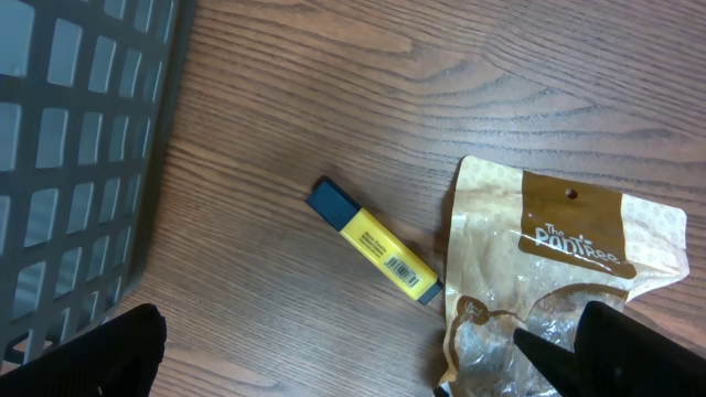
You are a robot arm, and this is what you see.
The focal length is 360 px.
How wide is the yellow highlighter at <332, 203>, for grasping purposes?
0.9 in.
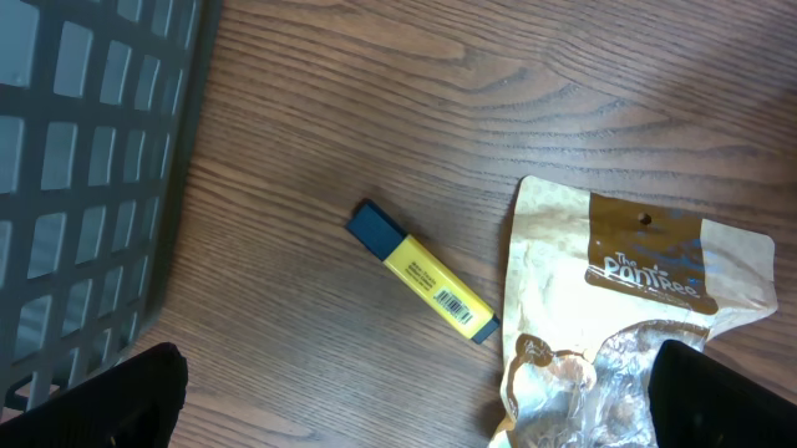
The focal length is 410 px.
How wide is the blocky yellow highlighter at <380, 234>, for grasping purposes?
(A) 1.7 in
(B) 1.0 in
B
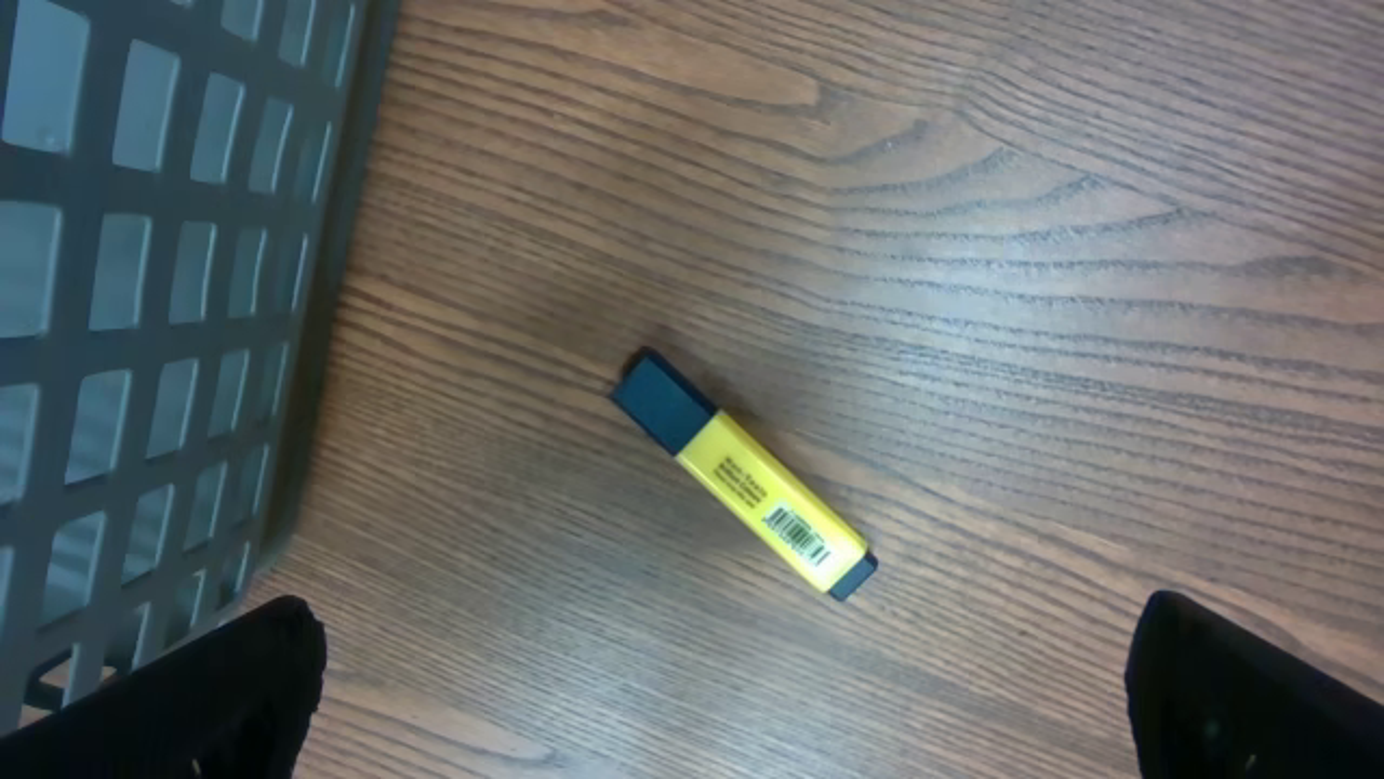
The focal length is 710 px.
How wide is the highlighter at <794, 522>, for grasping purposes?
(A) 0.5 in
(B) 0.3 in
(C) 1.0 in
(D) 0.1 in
C
